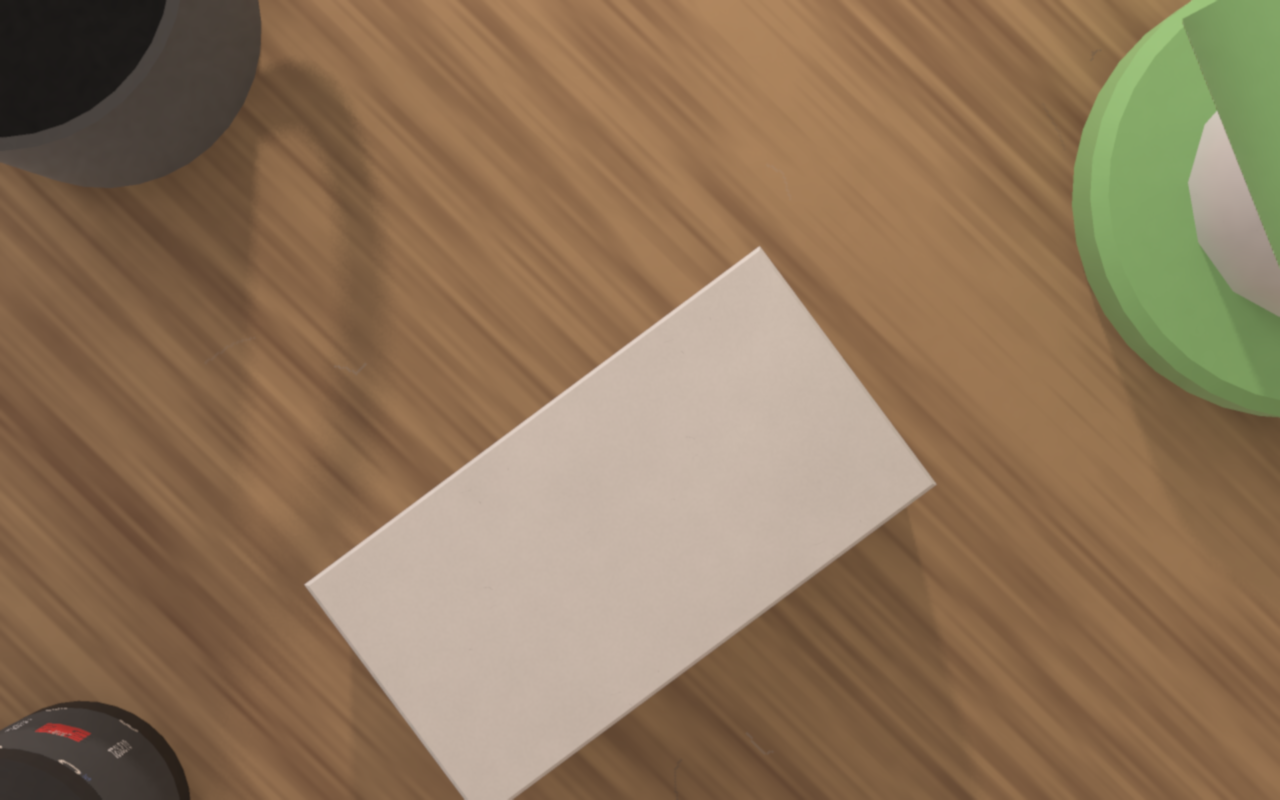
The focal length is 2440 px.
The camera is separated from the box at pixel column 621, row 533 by 581 mm.
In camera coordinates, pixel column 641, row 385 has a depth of 580 mm.
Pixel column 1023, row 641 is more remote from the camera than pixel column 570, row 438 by 92 mm.
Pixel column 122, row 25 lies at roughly 666 mm from the camera.
